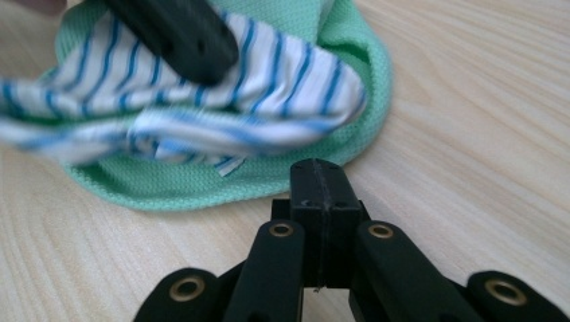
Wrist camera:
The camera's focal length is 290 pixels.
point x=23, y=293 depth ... 12.3 cm
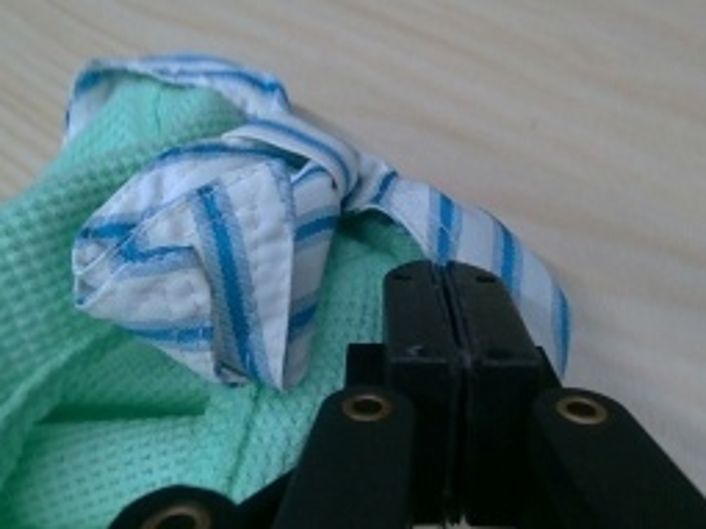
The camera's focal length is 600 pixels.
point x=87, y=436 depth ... 11.8 cm
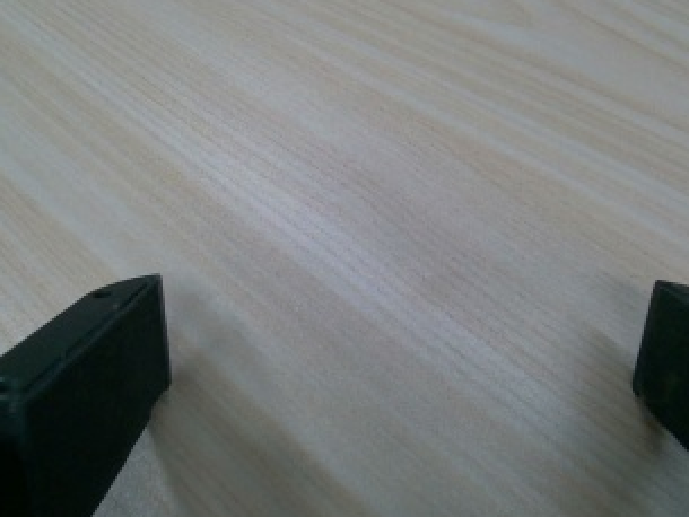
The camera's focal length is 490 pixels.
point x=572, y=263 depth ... 10.8 cm
